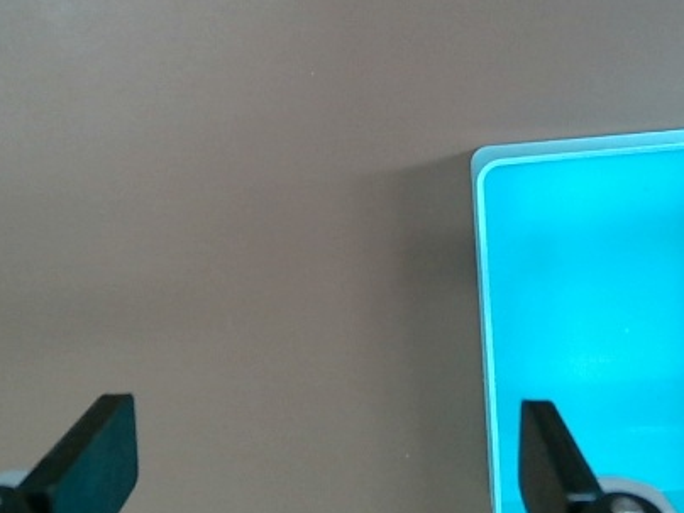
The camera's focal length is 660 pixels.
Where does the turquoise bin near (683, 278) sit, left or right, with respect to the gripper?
right
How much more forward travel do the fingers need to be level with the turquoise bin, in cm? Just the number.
33.2
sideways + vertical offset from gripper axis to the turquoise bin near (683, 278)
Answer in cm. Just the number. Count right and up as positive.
[25.0, -5.9]
